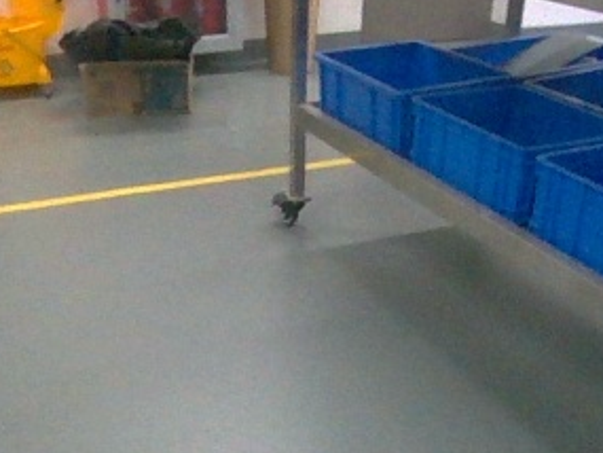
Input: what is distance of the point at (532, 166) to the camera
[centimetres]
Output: 172.6 centimetres
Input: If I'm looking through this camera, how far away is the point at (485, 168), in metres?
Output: 1.842 metres
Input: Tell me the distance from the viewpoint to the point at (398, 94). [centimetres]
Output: 209.1 centimetres
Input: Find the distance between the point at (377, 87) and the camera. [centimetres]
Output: 218.0 centimetres
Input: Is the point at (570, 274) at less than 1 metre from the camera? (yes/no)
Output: No
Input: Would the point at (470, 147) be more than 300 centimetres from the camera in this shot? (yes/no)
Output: No
